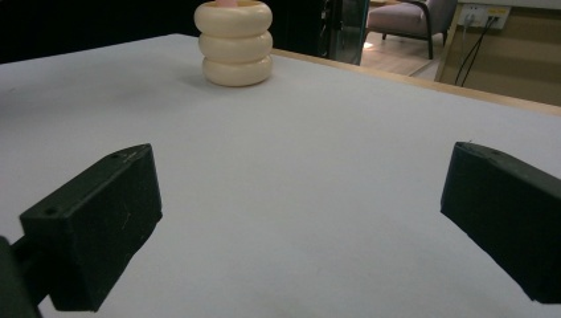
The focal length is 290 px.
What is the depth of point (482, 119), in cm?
31.4
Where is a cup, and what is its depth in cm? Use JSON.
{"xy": [236, 45], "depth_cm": 36.3}
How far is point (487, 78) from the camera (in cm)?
129.5
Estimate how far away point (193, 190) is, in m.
0.221
